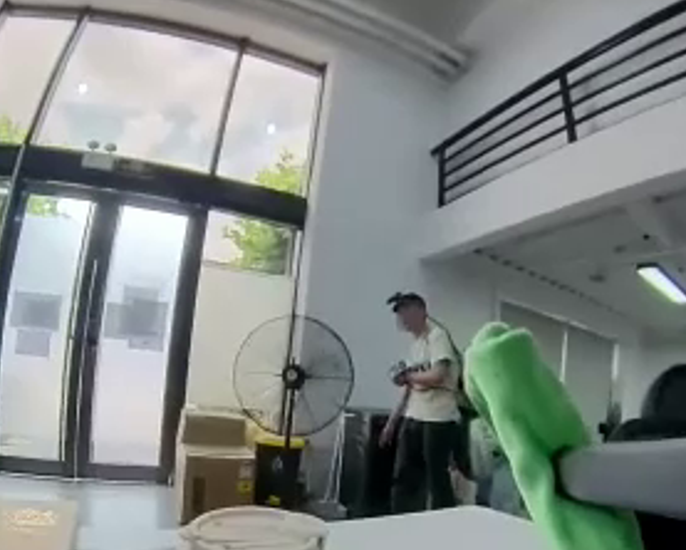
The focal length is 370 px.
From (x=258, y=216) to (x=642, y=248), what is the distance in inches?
146.20

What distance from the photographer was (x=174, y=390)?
2.836 metres

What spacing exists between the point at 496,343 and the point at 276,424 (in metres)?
3.165

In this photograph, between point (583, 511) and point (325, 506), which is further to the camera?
point (325, 506)

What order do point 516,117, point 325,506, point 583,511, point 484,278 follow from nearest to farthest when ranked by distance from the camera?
point 583,511
point 325,506
point 516,117
point 484,278

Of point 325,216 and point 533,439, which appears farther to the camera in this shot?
point 325,216

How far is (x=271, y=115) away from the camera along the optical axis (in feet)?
12.676

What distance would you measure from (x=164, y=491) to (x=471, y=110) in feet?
15.831

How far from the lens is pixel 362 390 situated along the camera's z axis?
3305mm

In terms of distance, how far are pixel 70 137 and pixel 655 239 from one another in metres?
5.286

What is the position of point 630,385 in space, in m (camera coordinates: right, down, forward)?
(4.698, 1.523, 5.081)

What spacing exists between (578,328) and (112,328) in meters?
6.083

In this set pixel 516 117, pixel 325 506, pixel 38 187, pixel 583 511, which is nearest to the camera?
pixel 583 511

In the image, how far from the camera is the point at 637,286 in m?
4.126

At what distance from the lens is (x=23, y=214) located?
2622 millimetres

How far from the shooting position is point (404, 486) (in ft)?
7.692

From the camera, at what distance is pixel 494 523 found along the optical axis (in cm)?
69.6

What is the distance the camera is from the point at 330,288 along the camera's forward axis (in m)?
3.409

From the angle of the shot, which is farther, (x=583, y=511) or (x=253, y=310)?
(x=253, y=310)

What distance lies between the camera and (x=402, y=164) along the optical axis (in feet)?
13.494

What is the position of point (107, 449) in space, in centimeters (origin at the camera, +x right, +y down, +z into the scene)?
(-197.4, 136.1, 252.4)

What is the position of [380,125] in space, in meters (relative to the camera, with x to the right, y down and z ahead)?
(0.401, -1.631, 4.107)

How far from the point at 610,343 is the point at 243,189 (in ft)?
20.117
